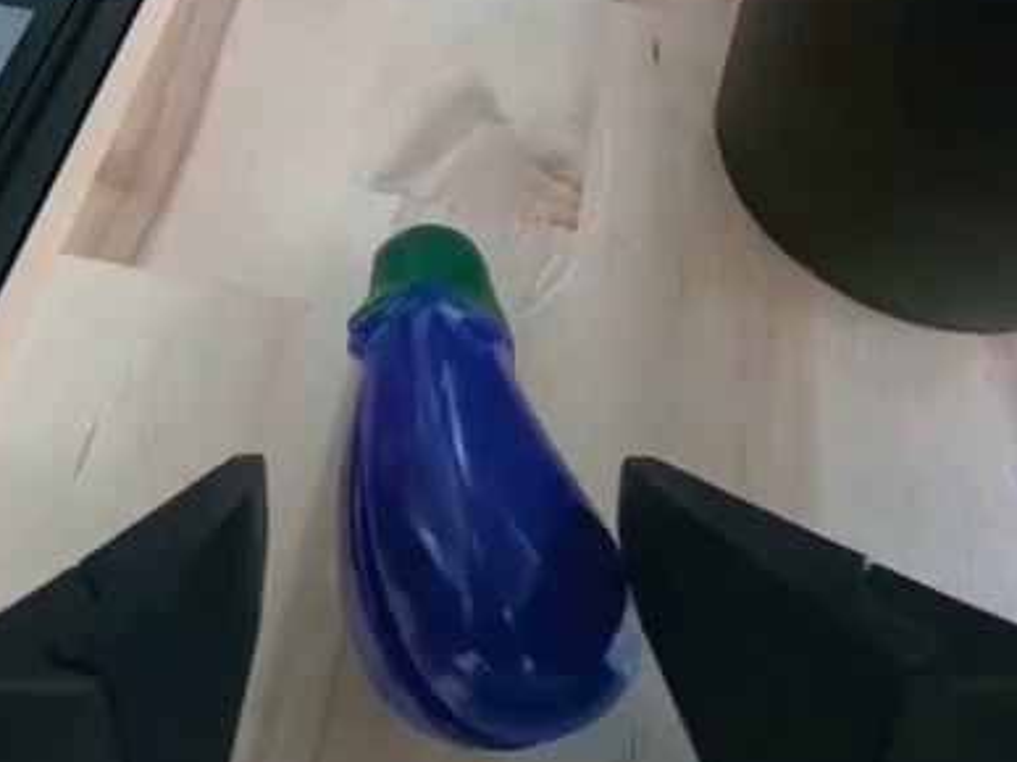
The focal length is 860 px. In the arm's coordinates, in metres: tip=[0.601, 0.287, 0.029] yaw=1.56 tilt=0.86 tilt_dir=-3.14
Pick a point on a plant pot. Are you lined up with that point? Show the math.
Plant pot: pixel (981, 90)
Going straight down, the gripper lands at: (464, 491)
Gap right in the image: about 0.063 m
Gap up in the image: about 0.040 m
Image right, in the arm's axes = (cos(yaw), sin(yaw)) = (cos(1.56), sin(1.56)) = (0.011, 1.000)
Image up, in the arm's axes = (-sin(yaw), cos(yaw)) = (-1.000, 0.011)
Move = gap right * image right + gap up * image up = 0.063 * (0.011, 1.000) + 0.040 * (-1.000, 0.011) = (-0.039, 0.063) m
Target = tip + move = (0.601, 0.287) + (-0.039, 0.063) = (0.562, 0.350) m
Length of the move = sqrt((-0.039)^2 + 0.063^2) = 0.074 m
Lined up (within 0.02 m)? 0.074 >= 0.02, so no
